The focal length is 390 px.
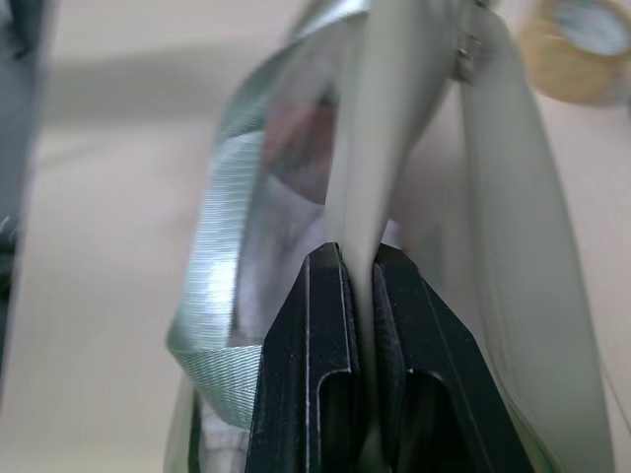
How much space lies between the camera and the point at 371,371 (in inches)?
2.64

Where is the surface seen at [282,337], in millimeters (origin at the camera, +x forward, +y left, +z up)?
(63, 5, -16)

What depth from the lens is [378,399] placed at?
0.07 metres

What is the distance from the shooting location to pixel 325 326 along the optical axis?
0.06 metres

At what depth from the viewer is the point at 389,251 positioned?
0.253 feet

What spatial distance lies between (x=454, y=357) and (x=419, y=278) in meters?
0.02

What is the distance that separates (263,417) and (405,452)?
0.92 inches

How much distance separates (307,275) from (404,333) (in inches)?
0.80

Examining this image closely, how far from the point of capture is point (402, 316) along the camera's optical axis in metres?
0.06

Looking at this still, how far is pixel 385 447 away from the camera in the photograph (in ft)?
0.21

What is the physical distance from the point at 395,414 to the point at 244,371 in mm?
41

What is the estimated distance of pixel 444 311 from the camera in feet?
0.21

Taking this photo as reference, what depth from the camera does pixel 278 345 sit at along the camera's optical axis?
0.203ft

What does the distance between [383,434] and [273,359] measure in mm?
23

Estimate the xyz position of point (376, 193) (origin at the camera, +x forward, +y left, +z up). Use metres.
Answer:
(0.080, -0.013, 0.009)

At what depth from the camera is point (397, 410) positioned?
0.193 feet

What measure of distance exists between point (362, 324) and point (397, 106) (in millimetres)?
49

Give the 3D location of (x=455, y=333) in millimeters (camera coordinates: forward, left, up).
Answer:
(62, -23, -16)
